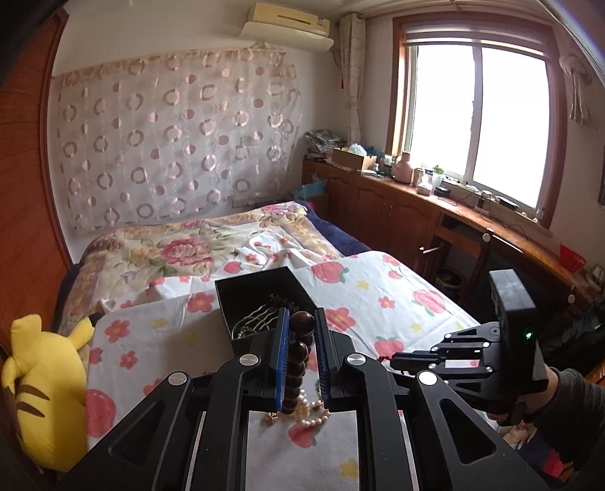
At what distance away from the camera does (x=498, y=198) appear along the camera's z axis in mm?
1150

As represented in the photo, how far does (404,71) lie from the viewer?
4.745ft

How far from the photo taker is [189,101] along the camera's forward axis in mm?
1437

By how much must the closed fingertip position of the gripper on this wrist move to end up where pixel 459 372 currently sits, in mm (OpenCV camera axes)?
(149, 75, 33)

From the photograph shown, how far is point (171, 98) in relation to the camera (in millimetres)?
1334

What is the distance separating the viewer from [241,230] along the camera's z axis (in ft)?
4.103

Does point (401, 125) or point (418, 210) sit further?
point (401, 125)

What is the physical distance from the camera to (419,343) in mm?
336

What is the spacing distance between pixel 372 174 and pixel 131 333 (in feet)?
6.108

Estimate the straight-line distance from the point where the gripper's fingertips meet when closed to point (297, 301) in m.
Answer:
0.249

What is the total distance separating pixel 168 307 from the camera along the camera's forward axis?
367mm

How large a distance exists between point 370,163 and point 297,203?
0.763 meters

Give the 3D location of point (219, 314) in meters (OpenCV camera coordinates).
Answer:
(-0.141, 0.098, 0.369)

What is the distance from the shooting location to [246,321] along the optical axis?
33.5cm

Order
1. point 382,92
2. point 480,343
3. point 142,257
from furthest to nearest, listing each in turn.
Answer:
point 382,92, point 142,257, point 480,343

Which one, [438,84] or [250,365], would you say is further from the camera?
[438,84]

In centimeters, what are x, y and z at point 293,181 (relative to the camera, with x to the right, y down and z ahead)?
(-9.2, -78.1, 232.3)

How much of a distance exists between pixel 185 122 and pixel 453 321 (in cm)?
210.8

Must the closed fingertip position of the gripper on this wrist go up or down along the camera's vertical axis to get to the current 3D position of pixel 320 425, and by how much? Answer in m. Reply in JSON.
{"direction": "down", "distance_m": 0.166}

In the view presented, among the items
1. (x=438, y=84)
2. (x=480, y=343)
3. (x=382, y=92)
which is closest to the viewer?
(x=480, y=343)

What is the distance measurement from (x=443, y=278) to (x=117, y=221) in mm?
2668

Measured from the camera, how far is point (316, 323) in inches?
4.19

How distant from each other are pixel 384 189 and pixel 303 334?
5.396ft

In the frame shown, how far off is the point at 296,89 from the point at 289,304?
2.227 meters

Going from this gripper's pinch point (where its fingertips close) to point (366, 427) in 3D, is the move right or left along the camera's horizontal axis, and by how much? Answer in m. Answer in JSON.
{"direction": "right", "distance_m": 0.017}

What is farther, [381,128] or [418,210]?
[381,128]

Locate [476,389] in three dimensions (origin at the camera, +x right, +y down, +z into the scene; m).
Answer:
(0.158, 0.120, 0.140)
